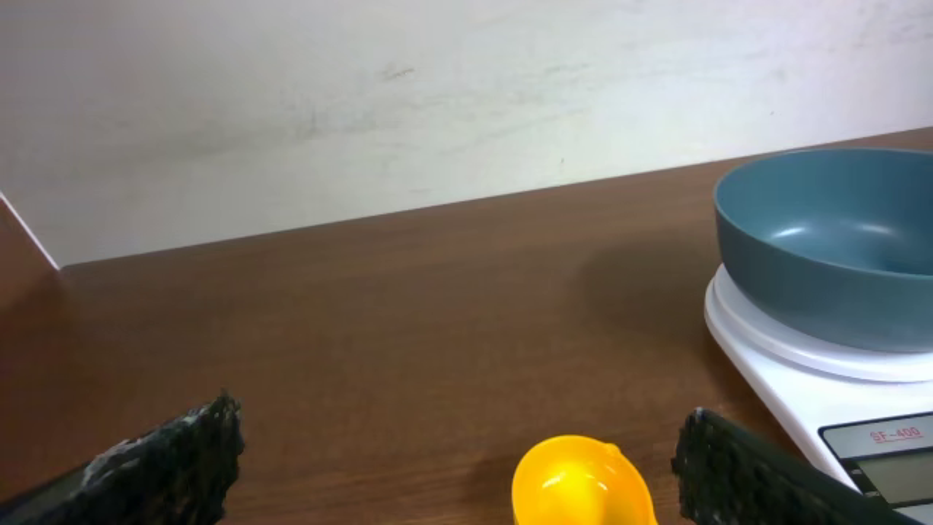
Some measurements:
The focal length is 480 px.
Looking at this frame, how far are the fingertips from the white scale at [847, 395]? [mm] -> 267 mm
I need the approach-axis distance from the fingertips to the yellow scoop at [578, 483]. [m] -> 0.094 m
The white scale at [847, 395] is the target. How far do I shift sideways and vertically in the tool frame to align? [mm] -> Right 209 mm, then down 106 mm
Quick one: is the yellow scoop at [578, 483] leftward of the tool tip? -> No
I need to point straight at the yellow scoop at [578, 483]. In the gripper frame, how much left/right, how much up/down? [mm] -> Right 56 mm, then down 132 mm
